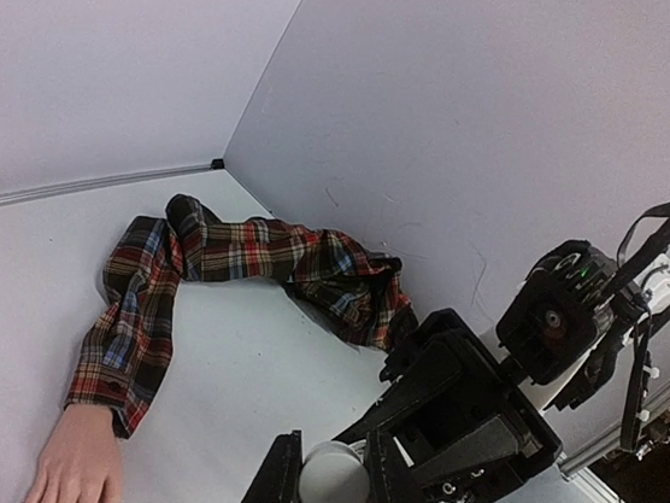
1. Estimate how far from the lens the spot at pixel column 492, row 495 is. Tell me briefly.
About 173 mm.
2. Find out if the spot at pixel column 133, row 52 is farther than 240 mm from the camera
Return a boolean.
True
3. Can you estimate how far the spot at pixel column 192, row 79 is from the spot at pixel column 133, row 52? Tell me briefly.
Straight line: 157 mm.
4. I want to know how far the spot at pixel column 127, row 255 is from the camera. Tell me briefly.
It's roughly 528 mm from the lens.
